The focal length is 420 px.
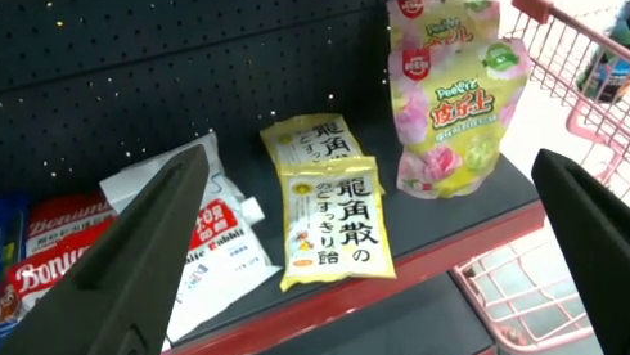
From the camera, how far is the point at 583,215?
0.10 meters

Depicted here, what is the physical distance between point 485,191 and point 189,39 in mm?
440

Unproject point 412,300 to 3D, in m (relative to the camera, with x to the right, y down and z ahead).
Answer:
(0.207, 0.262, 0.880)

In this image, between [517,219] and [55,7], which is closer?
[55,7]

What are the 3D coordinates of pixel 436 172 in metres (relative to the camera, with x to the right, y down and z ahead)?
(0.157, -0.005, 0.533)

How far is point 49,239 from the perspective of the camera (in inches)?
20.62

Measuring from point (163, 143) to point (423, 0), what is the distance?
0.42 metres

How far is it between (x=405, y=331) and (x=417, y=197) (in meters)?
0.39

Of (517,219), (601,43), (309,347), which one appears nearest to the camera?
(601,43)

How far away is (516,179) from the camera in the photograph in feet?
1.92

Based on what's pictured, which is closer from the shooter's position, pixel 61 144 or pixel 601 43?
pixel 601 43

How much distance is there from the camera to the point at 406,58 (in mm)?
476

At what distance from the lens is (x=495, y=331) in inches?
31.90

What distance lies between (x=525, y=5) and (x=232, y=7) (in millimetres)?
381

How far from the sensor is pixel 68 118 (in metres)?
0.55

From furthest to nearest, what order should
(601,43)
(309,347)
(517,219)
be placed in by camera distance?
(309,347) > (517,219) > (601,43)

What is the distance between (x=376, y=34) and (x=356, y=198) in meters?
0.26

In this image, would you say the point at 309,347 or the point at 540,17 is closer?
the point at 540,17

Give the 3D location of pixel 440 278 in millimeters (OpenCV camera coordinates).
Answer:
(274, 222, 901)

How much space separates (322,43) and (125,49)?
256 millimetres

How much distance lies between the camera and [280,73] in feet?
2.02

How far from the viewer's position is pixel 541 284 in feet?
3.30

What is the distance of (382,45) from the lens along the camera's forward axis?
2.118ft
